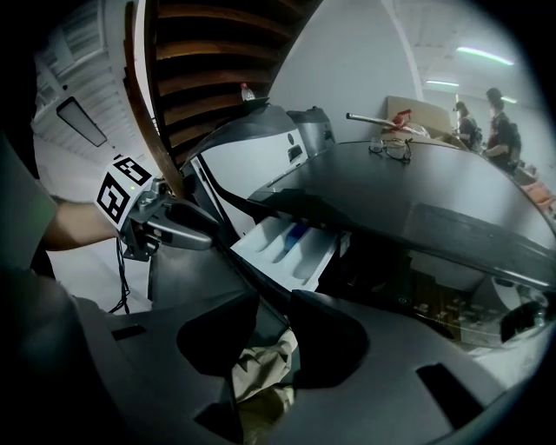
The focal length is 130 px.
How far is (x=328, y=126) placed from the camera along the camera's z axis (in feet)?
3.14

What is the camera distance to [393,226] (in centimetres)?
9.8

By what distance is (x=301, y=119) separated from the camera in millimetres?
819

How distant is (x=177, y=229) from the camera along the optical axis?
0.535 ft

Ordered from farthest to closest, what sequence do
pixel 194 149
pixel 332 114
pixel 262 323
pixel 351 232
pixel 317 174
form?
pixel 332 114, pixel 262 323, pixel 194 149, pixel 317 174, pixel 351 232

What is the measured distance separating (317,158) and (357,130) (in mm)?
1204

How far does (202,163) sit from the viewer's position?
0.50 metres

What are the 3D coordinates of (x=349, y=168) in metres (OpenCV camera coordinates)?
(0.151, -0.114, 0.234)

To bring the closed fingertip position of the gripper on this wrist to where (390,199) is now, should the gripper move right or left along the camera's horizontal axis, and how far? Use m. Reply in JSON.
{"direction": "right", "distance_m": 0.145}

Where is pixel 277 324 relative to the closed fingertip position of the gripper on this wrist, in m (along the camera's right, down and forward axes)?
(0.020, 0.632, 0.660)

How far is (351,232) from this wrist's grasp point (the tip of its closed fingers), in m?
0.09

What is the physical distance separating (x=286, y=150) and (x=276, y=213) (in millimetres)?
431

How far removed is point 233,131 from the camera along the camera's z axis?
0.40m

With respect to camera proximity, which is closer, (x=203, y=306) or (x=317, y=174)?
(x=203, y=306)

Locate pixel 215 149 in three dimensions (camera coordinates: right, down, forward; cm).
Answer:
(-22.9, -28.8, 43.7)

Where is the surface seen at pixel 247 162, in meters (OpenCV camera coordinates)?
(-0.105, -0.226, 0.452)

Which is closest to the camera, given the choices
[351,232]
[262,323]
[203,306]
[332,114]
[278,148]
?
[203,306]

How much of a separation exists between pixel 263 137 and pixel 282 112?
0.772 ft

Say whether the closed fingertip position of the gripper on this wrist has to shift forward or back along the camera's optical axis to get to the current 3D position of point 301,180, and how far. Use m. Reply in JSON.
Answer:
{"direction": "forward", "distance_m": 0.150}

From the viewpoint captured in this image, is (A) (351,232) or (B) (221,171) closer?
(A) (351,232)

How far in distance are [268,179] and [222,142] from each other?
0.731 ft

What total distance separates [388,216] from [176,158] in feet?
5.85

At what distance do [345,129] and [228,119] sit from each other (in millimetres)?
1197

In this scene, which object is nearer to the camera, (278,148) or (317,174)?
(317,174)

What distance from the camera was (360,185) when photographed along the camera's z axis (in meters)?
0.17

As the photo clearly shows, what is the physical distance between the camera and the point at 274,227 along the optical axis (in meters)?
0.26

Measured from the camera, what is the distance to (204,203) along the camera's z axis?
0.72 m
